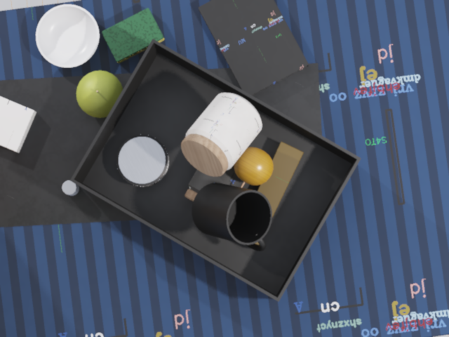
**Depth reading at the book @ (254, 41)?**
The book @ (254, 41) sits about 234 centimetres away.

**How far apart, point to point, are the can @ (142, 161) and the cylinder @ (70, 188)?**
That's roughly 13 centimetres.

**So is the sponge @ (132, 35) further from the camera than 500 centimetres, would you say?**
No

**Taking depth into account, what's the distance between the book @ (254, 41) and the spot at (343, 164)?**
Somewhere around 25 centimetres.

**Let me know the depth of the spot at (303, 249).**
I'd say 229 centimetres.

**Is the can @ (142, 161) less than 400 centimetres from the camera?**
Yes

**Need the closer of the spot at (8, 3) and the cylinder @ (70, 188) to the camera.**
The cylinder @ (70, 188), it seems.

